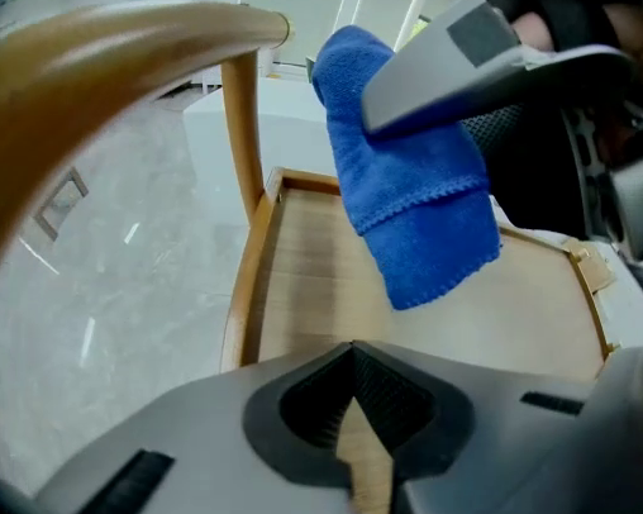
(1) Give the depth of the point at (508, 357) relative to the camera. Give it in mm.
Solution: 121 millimetres.
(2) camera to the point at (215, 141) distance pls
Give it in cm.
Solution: 59.7 centimetres.
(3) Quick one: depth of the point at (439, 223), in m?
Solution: 0.086 metres.
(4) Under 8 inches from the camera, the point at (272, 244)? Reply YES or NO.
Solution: YES.
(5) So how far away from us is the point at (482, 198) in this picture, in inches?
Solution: 3.0 inches.
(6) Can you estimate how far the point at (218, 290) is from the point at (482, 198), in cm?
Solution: 88.0 centimetres.
